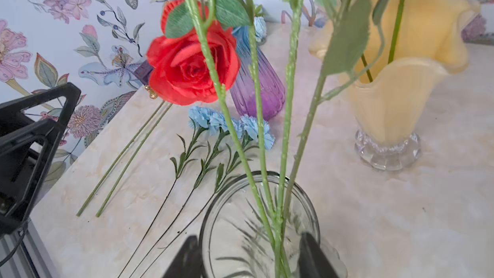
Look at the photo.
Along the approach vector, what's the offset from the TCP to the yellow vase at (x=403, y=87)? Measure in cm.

17.0cm.

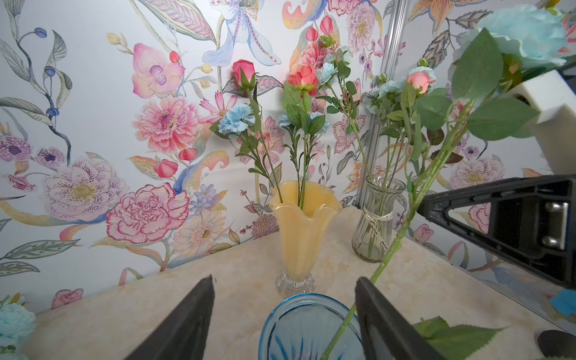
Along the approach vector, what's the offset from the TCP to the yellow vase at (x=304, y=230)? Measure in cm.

21.8cm.

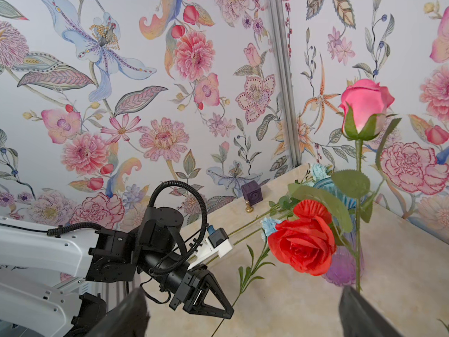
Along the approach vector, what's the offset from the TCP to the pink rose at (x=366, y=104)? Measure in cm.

18.6cm.

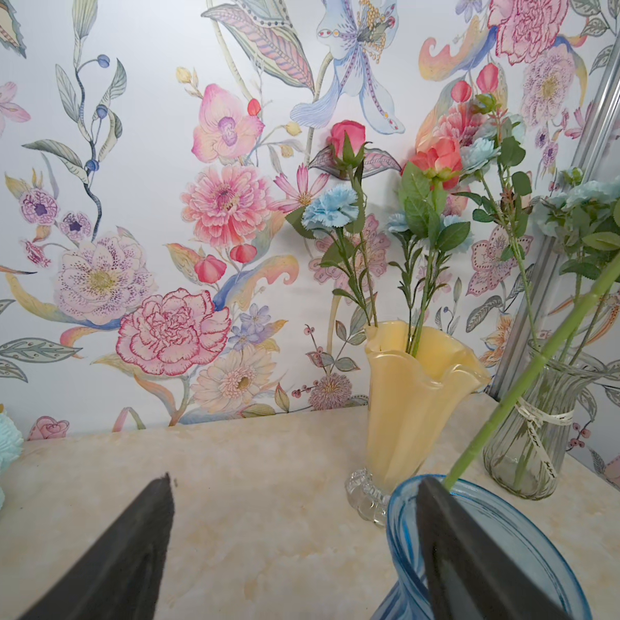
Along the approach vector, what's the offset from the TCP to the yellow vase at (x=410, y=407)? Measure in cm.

22.8cm.

